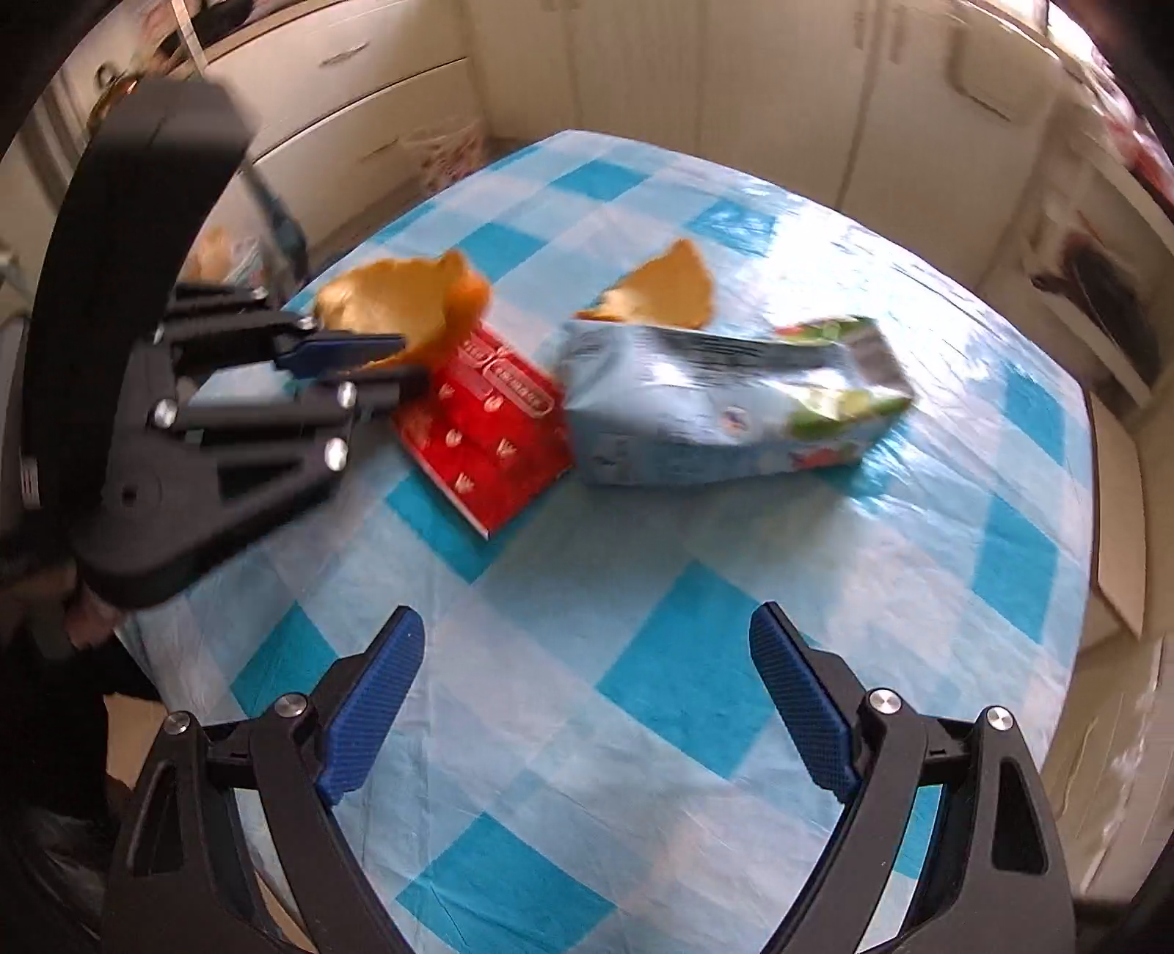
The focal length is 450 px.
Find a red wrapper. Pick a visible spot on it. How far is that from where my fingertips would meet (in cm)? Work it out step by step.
Where the fingertips would meet: at (591, 616), depth ≈ 12.9 cm
Red wrapper: at (486, 435), depth ≈ 17.2 cm
Forward = object depth − fingertip depth = 17.2 − 12.9 = 4.3 cm
Right of the fingertips ≈ -4.0 cm
Down from the fingertips ≈ -5.9 cm
Total distance = √(forward² + right² + down²) = √(4.3² + (-4.0)² + (-5.9)²) = 8.3 cm
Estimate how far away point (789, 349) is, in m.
0.137
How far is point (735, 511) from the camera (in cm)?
15.4
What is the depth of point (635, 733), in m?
0.124
